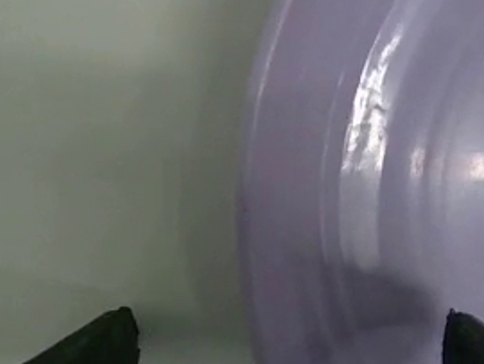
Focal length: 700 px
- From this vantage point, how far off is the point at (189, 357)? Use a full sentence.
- Seen from the camera, the point at (189, 357) lies at a depth of 15.0 centimeters.
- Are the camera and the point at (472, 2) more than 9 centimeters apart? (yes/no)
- Yes
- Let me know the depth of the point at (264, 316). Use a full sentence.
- As far as I can tell, the point at (264, 316) is 13.5 centimeters from the camera.
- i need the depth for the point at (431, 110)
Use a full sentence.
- The point at (431, 110) lies at roughly 13.8 centimeters from the camera.
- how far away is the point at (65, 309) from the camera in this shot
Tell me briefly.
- The point at (65, 309) sits 14.8 centimeters from the camera.
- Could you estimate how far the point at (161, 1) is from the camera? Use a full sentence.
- The camera is separated from the point at (161, 1) by 13.9 centimeters.
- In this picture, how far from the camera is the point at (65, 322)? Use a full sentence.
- From the lens, the point at (65, 322) is about 14.8 centimeters away.
